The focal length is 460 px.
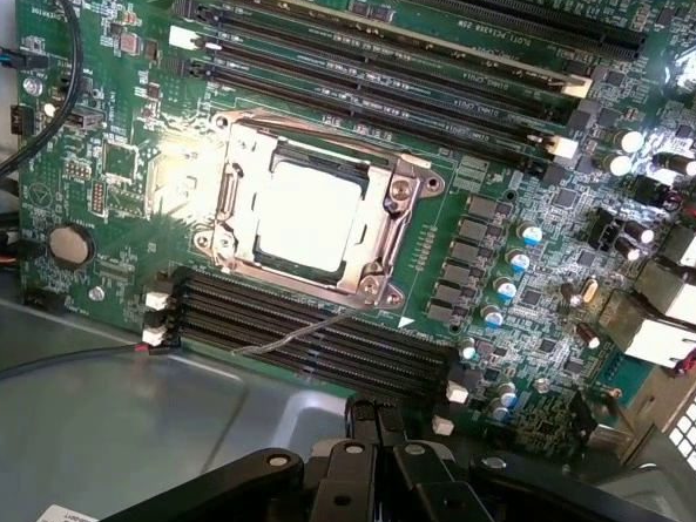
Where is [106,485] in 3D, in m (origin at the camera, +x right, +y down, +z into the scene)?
(-0.088, 0.082, 0.163)

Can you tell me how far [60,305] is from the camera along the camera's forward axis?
0.790 ft

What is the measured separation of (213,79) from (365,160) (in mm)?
71

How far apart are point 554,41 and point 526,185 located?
2.14 inches

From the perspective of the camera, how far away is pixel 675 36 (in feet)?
0.559

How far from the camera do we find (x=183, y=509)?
0.259ft

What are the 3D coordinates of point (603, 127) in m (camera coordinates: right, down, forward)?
(0.100, -0.052, 0.183)

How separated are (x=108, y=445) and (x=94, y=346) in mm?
67

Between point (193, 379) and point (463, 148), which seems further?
point (193, 379)

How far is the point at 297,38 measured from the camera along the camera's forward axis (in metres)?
0.182

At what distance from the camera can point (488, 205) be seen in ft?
0.632

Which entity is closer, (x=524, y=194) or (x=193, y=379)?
(x=524, y=194)

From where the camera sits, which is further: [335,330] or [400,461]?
[335,330]

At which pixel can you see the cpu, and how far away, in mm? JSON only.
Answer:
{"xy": [308, 214], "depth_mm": 201}

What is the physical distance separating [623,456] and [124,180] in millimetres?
259

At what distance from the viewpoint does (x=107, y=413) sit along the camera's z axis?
0.632 feet

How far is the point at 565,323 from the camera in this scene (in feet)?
0.700

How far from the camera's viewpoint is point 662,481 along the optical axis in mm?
176
